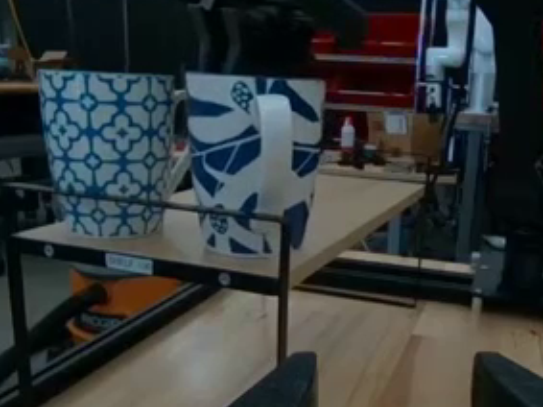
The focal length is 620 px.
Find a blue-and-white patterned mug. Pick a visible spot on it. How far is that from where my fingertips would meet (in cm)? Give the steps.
Where the fingertips would meet: pixel (407, 388), depth: about 11.0 cm
Blue-and-white patterned mug: pixel (108, 116), depth: about 38.3 cm
Ahead = object depth - fingertip depth = 38.3 - 11.0 = 27.3 cm
Right of the fingertips: about -16.0 cm
Down from the fingertips: about -12.0 cm
Total distance = sqrt(ahead^2 + right^2 + down^2) = sqrt(27.3^2 + (-16.0)^2 + (-12.0)^2) = 33.8 cm
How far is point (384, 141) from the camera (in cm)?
281.8
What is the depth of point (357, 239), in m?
0.48
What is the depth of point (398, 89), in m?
3.40
